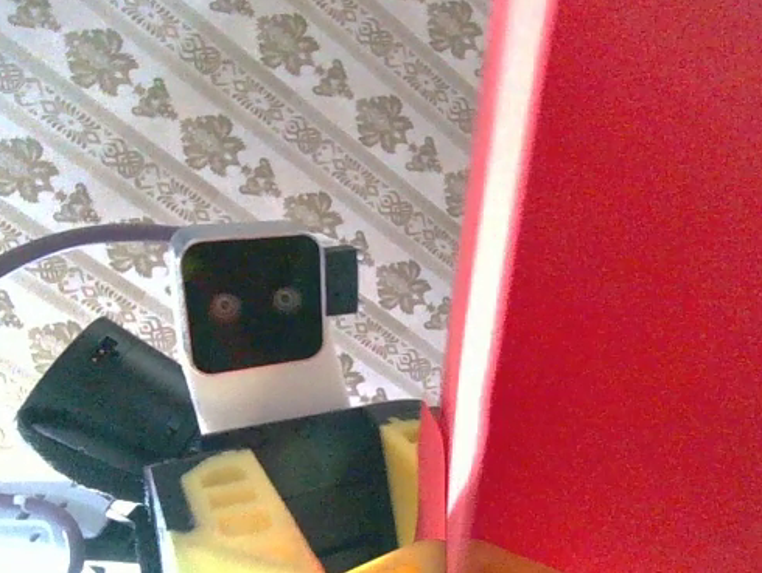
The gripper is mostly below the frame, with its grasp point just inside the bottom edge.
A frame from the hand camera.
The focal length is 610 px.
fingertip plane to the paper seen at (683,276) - 2.8 in
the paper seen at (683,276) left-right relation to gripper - Right
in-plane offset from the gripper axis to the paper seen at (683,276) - Right by 2.3 in and up by 0.9 in
